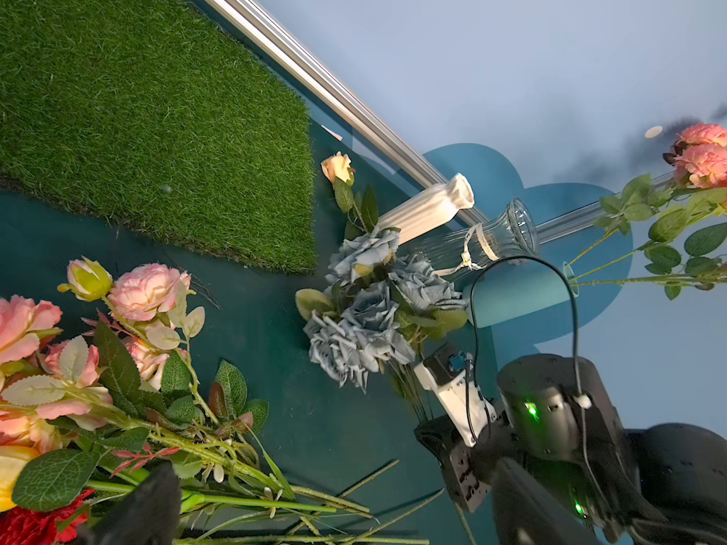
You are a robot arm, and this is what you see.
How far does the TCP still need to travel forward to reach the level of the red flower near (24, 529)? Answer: 5.1 centimetres.
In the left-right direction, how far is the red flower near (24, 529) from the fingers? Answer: 18.4 centimetres to the left.
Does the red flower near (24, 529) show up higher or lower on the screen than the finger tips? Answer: Lower.
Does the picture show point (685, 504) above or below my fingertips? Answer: Below.
